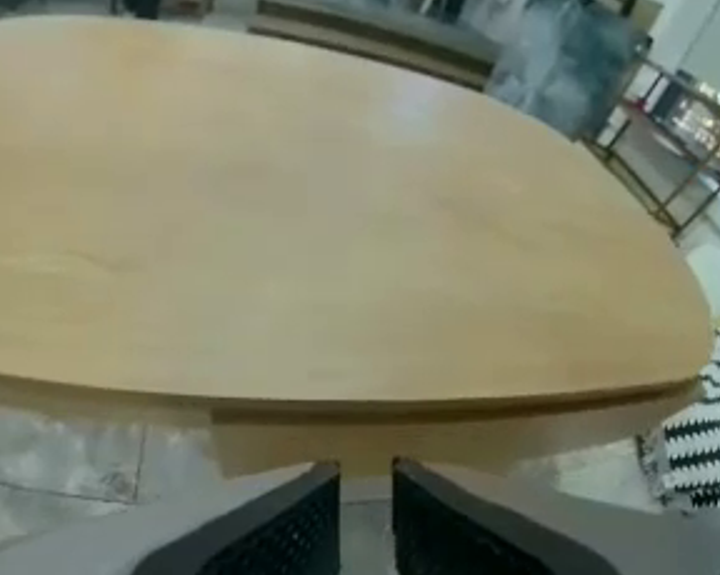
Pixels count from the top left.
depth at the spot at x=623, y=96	156.8 cm
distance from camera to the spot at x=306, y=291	18.2 cm
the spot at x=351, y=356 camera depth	16.5 cm
